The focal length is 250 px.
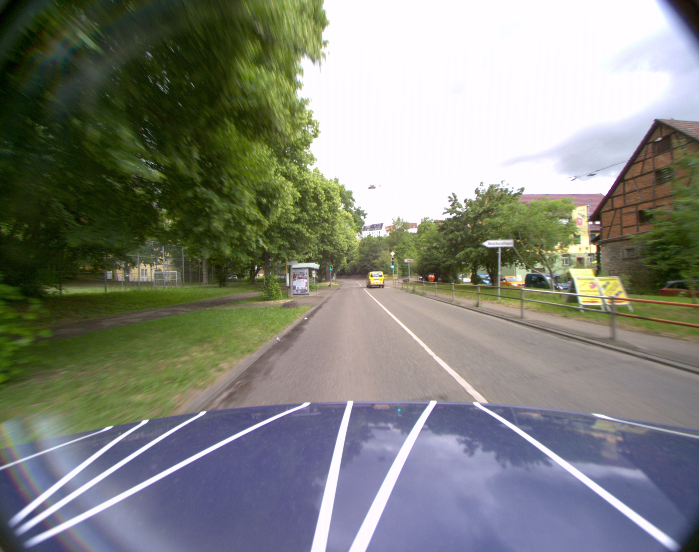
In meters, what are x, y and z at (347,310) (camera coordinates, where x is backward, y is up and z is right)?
(-11.10, -1.45, -0.17)

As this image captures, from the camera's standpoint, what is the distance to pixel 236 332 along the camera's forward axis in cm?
698

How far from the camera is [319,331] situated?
7.64 meters

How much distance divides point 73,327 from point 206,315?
405 cm

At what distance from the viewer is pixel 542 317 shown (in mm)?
7757

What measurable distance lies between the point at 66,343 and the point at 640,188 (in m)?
31.1

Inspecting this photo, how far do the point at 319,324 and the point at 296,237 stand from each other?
9119 millimetres

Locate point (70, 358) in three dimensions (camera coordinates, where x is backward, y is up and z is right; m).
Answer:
(-4.78, -1.55, -5.45)

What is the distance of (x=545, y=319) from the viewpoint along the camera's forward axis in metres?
7.47

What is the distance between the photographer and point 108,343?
6.03 metres

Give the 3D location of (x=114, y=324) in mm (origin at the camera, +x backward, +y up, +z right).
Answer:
(-9176, -1704, -8847)

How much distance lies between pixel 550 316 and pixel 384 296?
10236 millimetres

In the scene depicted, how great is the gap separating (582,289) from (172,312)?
16400 millimetres

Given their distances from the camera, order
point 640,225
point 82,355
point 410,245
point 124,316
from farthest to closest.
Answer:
1. point 410,245
2. point 640,225
3. point 124,316
4. point 82,355

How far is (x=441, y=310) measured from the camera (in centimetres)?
1026

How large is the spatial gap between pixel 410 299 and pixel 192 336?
11648mm

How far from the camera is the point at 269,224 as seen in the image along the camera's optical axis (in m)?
6.74

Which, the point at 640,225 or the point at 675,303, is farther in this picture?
the point at 640,225

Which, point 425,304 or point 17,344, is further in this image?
point 425,304

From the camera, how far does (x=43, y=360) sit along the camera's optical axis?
15.6 ft

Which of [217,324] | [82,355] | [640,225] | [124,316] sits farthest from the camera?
[640,225]

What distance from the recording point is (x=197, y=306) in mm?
14328

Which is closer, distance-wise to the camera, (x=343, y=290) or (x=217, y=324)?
(x=217, y=324)
